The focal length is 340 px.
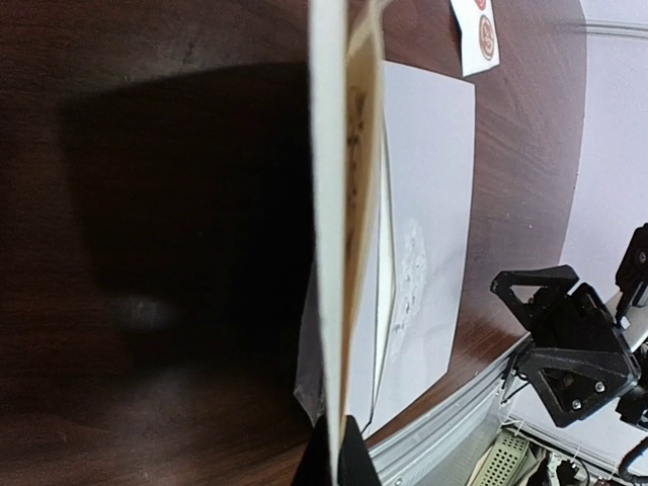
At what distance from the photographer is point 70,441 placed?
0.08 metres

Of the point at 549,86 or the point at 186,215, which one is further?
the point at 549,86

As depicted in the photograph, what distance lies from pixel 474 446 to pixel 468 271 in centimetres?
45.4

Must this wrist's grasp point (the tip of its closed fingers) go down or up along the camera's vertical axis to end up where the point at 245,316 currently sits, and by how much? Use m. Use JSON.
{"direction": "up", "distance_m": 0.030}

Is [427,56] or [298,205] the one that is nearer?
[298,205]

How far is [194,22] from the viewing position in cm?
7.7

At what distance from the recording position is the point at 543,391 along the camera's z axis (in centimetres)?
18.3

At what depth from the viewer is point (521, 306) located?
0.24m

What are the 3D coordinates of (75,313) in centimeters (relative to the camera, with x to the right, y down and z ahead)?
(-7.2, 1.7, 7.6)

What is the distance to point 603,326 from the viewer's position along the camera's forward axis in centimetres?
19.2

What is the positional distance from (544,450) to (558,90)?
0.78m

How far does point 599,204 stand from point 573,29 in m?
0.37

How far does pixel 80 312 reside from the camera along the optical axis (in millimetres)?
77

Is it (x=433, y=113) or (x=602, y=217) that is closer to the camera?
(x=433, y=113)

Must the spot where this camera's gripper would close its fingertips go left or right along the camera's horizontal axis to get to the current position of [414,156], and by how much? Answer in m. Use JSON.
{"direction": "right", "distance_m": 0.038}

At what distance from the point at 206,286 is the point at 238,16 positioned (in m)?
0.09

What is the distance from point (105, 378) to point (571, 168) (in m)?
0.70

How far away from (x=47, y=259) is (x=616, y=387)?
284 millimetres

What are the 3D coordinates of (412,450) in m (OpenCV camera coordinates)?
(0.076, 0.188, 0.283)

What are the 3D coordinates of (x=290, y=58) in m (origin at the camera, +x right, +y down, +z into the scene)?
(-0.014, -0.066, 0.102)

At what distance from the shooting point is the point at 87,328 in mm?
79

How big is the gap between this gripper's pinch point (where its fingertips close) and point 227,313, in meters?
0.05

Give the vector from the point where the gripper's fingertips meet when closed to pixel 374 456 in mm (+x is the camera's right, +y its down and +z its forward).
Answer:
(30, 101, 135)

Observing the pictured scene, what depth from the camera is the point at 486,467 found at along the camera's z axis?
683 mm

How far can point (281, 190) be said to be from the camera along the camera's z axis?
11.5 cm

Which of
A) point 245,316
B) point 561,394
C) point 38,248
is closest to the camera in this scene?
point 38,248

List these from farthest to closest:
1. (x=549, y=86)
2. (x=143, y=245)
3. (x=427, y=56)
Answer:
(x=549, y=86) > (x=427, y=56) > (x=143, y=245)
